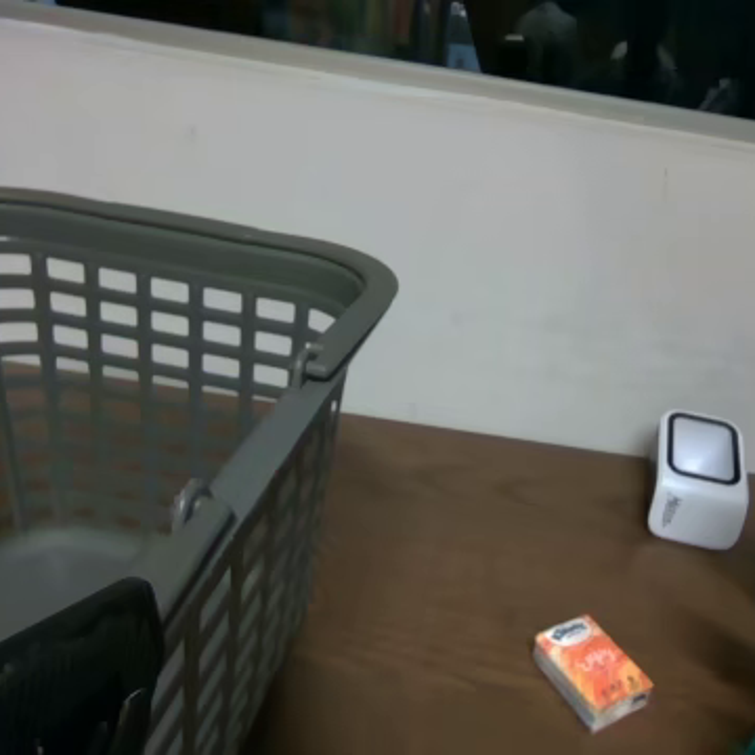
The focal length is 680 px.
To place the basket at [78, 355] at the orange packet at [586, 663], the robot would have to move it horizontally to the right in the image.
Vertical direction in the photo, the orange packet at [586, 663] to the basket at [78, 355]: up.
